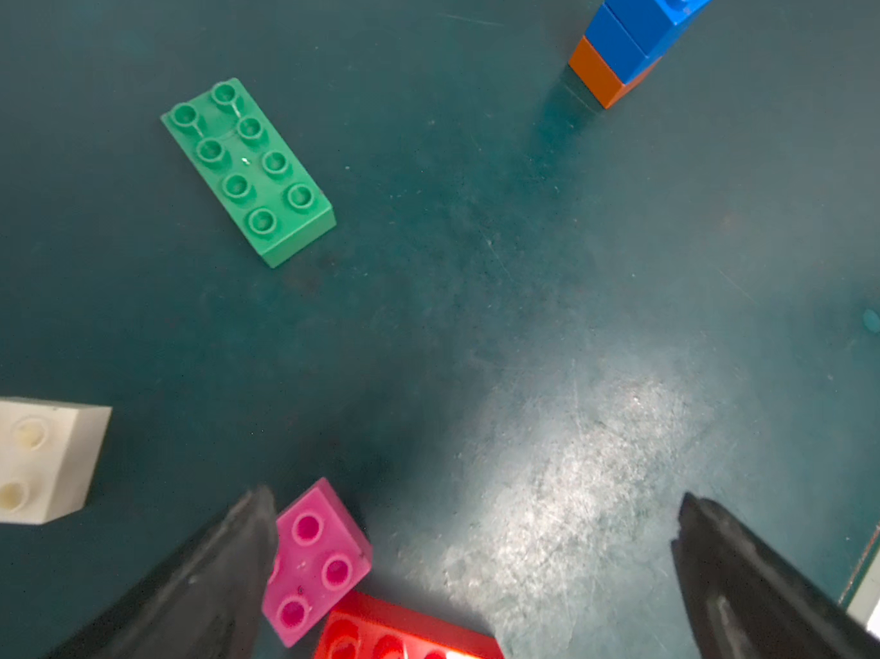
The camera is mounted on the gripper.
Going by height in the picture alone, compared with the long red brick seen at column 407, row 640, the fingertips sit higher.
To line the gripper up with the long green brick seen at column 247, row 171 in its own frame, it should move 8.6 cm to the left and 5.0 cm up.
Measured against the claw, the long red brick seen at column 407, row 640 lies left.
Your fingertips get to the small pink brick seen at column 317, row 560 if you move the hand 5.1 cm to the left, 4.8 cm down and 2.3 cm forward.
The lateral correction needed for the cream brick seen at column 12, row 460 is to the left.
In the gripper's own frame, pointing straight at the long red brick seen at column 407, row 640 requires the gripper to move down.
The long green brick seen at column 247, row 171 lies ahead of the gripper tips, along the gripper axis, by 9.9 cm.
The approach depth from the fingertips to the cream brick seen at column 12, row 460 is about 2.9 cm.
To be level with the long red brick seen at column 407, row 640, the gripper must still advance 1.3 cm.
